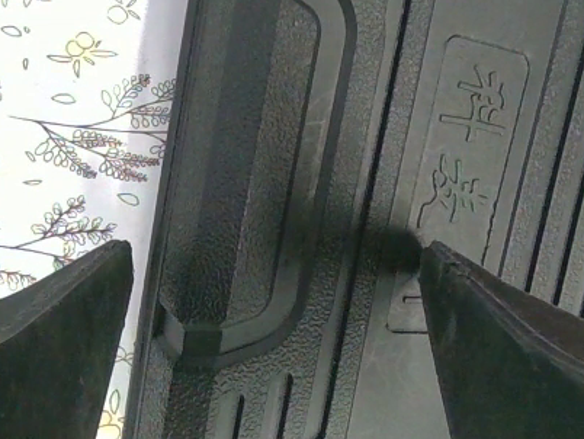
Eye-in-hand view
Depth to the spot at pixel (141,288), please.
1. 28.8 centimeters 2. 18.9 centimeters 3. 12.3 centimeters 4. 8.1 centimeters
2
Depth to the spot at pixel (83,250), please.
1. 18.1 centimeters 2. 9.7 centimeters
1
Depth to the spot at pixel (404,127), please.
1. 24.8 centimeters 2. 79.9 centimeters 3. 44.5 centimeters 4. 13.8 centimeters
4
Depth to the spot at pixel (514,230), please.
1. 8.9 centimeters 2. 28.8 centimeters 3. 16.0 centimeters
3
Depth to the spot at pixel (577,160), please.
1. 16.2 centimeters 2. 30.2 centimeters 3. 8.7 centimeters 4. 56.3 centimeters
1
